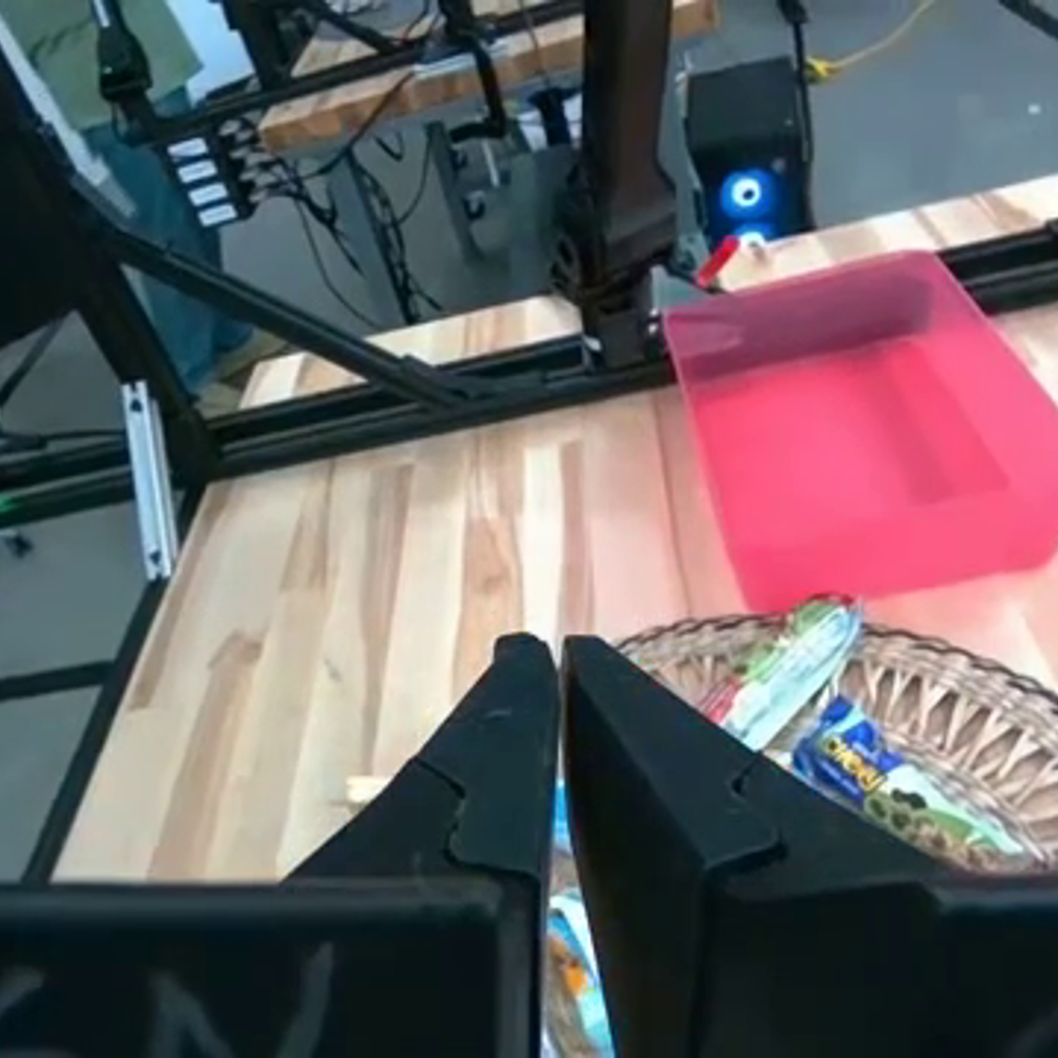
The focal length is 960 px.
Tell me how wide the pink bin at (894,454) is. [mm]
202 mm
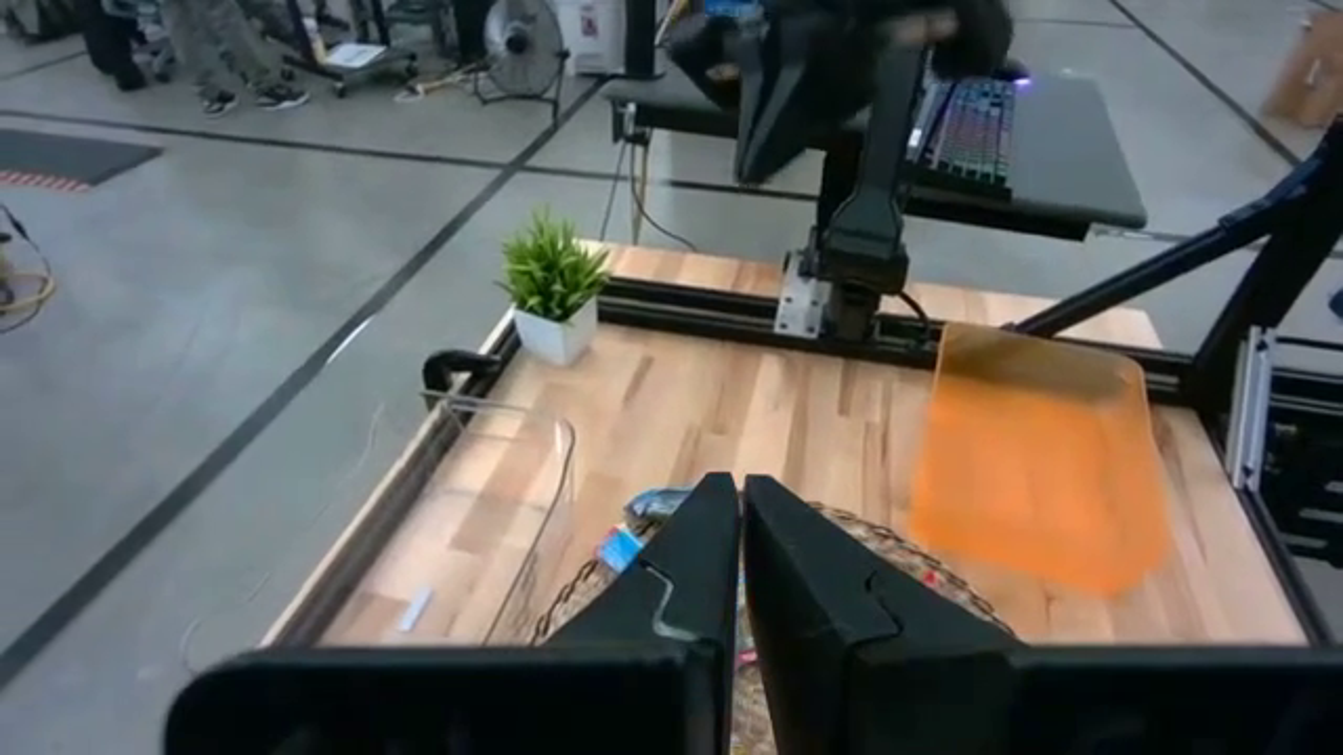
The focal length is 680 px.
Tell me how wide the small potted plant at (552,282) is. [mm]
94 mm
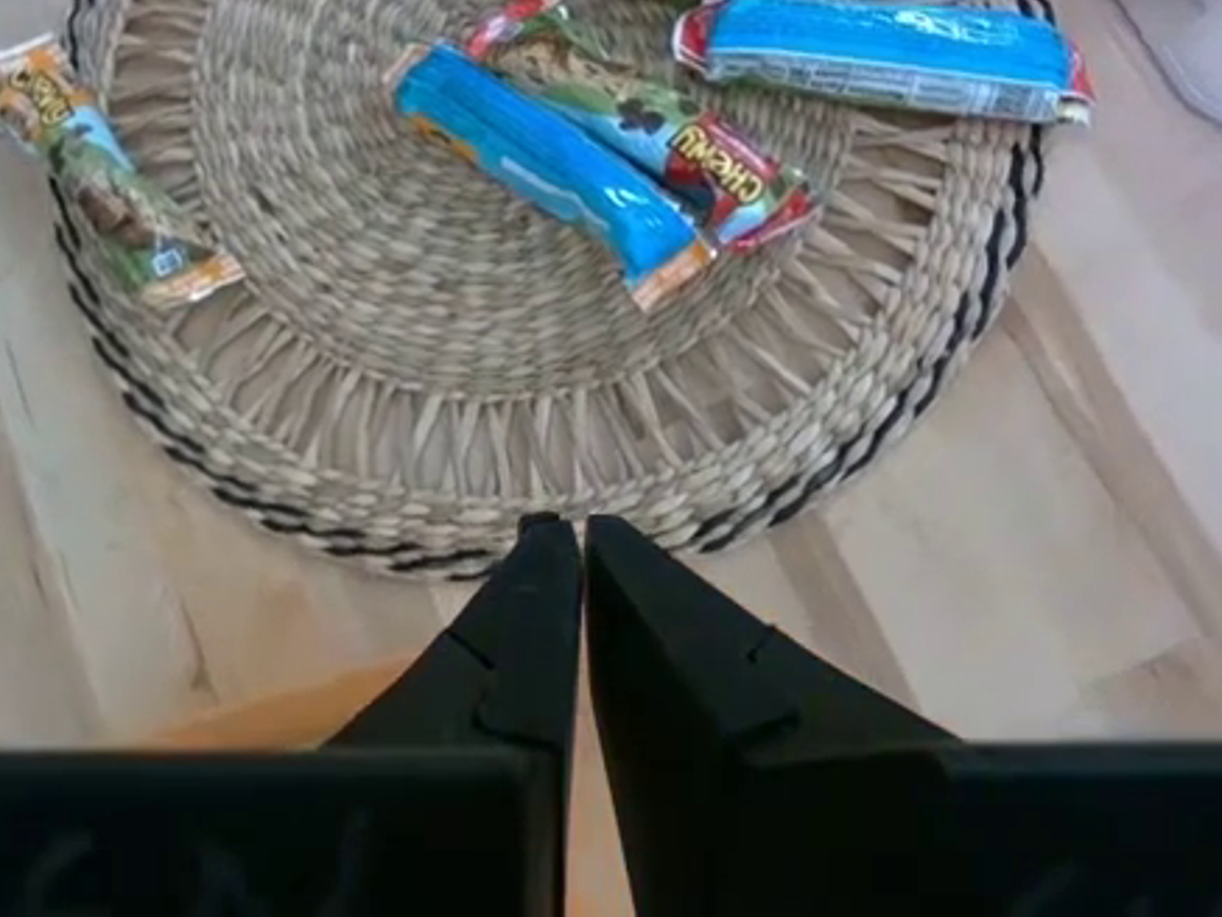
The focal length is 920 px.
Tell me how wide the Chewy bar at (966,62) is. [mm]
31 mm
